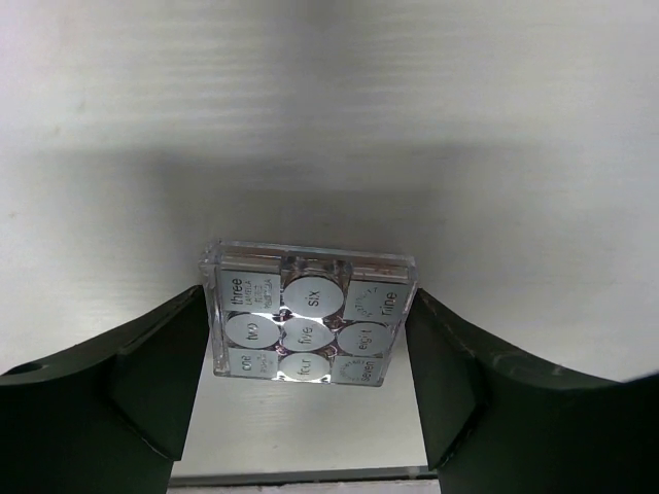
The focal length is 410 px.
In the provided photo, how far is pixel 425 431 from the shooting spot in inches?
4.71

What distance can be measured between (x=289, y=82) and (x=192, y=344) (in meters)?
0.082

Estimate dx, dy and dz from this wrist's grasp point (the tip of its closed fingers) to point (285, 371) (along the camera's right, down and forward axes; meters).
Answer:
(-0.009, 0.030, 0.007)

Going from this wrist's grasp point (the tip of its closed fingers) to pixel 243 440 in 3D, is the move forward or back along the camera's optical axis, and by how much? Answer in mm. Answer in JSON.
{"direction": "forward", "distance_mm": 78}

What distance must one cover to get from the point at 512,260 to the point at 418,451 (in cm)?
15.4

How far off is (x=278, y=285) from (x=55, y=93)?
0.265 feet

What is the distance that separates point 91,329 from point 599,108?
0.631 ft

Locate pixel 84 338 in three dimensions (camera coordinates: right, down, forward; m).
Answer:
(-0.098, 0.036, 0.165)

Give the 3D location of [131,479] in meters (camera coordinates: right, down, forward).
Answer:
(-0.042, 0.050, 0.088)

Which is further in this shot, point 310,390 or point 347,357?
point 310,390

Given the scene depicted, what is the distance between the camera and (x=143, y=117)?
10.9 centimetres

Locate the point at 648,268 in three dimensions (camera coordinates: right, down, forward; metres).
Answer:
(0.125, 0.007, 0.153)

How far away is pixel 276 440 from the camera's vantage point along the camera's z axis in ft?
0.751

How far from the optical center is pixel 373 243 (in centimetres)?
13.9

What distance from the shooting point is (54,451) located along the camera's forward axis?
0.064 metres

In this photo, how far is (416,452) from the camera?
0.803ft

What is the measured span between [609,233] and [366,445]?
0.171m

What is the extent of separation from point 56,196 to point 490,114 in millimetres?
131

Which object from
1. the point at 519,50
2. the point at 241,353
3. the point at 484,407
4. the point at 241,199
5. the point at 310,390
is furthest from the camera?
the point at 310,390

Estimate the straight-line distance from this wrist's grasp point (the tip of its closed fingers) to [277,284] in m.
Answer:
0.021

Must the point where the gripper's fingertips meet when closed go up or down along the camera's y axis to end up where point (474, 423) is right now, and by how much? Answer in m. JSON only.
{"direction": "down", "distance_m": 0.018}

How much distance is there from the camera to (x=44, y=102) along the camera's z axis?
105 mm

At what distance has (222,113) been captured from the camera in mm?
109

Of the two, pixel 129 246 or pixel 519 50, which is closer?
pixel 519 50

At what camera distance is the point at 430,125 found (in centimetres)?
11.3

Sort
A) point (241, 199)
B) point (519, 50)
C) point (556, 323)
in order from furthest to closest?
point (556, 323) → point (241, 199) → point (519, 50)
